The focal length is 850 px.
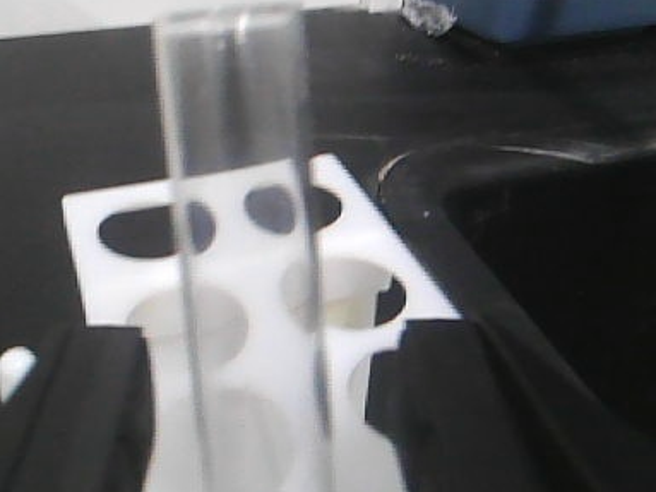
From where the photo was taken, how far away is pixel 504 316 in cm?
31.3

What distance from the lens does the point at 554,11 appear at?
46.5 cm

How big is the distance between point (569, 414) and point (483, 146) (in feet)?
1.093

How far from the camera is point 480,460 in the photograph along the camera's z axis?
0.290ft

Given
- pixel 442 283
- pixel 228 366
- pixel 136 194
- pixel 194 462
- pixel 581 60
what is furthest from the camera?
pixel 581 60

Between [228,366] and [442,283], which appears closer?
[228,366]

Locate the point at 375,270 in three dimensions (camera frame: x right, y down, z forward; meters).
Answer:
(0.010, 0.005, 0.183)

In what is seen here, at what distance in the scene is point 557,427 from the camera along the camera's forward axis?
88 mm

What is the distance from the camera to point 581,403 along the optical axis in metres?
0.094

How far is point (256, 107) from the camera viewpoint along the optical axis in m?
0.092

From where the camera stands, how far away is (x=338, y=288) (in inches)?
7.26

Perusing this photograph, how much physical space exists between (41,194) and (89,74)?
11.6 centimetres

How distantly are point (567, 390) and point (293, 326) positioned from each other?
0.034 metres

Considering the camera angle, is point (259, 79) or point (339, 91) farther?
point (339, 91)

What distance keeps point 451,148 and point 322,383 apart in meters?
0.301

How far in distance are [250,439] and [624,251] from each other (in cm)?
36.3

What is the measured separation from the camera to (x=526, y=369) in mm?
99

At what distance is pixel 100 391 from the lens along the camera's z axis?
94 mm

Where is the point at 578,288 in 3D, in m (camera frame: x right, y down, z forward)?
(0.127, 0.021, 0.451)

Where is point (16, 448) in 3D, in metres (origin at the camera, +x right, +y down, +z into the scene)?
(-0.031, 0.020, 0.085)

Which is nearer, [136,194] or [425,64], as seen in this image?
[136,194]

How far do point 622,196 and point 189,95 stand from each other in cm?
36.2

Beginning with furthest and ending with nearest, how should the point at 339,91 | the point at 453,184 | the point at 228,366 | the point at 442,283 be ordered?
the point at 339,91
the point at 453,184
the point at 442,283
the point at 228,366
